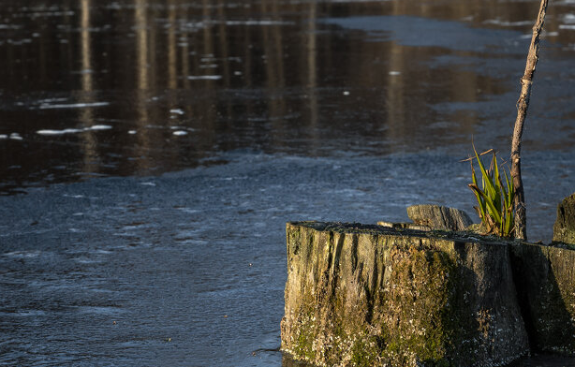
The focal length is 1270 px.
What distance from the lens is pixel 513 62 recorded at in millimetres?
13378

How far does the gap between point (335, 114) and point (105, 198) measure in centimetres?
333

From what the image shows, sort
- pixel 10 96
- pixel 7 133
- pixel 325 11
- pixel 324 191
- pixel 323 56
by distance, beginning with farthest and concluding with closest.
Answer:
1. pixel 325 11
2. pixel 323 56
3. pixel 10 96
4. pixel 7 133
5. pixel 324 191

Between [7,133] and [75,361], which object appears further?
[7,133]

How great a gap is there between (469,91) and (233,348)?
7.05 m

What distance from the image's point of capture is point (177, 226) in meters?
6.64

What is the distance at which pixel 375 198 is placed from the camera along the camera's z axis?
7145mm

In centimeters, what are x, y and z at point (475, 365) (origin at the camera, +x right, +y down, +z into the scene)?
(67, 65, 451)

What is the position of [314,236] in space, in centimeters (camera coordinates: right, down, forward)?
(10, 19, 454)

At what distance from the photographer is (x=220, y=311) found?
17.2 ft

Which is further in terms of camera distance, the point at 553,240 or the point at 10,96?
the point at 10,96

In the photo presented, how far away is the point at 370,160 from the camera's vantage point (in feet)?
27.2

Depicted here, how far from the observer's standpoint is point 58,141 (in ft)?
30.0

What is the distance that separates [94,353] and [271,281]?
1142mm

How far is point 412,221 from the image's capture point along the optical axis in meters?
5.07

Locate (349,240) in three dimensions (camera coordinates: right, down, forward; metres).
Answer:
(0.22, 0.20, 4.47)

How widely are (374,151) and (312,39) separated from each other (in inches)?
295

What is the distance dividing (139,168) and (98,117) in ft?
7.09

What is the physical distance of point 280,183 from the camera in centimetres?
763

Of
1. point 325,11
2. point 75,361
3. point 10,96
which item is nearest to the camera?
point 75,361

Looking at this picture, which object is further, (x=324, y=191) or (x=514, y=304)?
(x=324, y=191)

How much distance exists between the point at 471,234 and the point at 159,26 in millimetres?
13178

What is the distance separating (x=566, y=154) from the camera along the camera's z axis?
27.5ft
